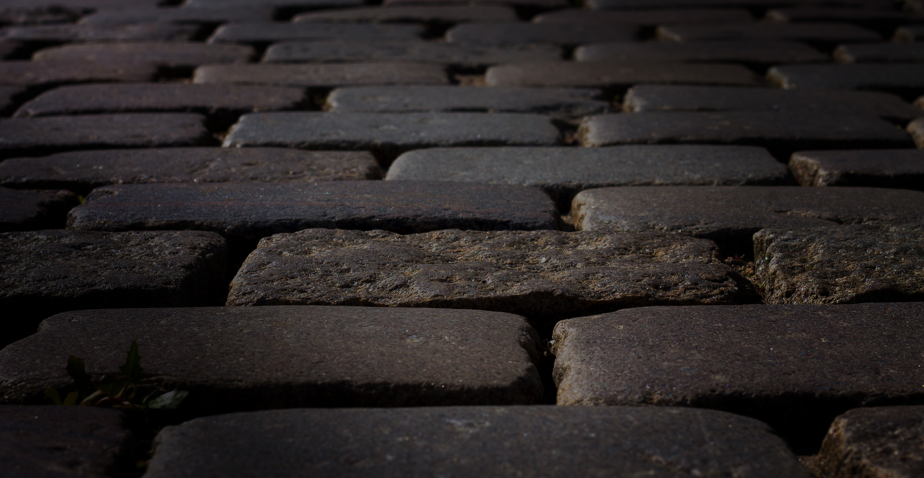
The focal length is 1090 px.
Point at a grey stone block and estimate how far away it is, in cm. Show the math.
Location: (616, 75)
Endpoints: (485, 76), (755, 75)
Span in pixels = √((755 - 485)² + (76 - 75)²) = 270 px
True span ≈ 19.2 cm
Depth = focal length · true span / span in pixels = 1090 · 19.2 / 270 = 77.5 cm
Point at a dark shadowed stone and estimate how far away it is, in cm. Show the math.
Location: (486, 273)
Endpoints: (242, 269), (737, 277)
Span in pixels = √((737 - 242)² + (277 - 269)²) = 495 px
True span ≈ 21.8 cm
Depth = focal length · true span / span in pixels = 1090 · 21.8 / 495 = 48.0 cm
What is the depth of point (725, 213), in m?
0.530
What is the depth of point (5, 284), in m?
0.465
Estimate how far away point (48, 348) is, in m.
0.426
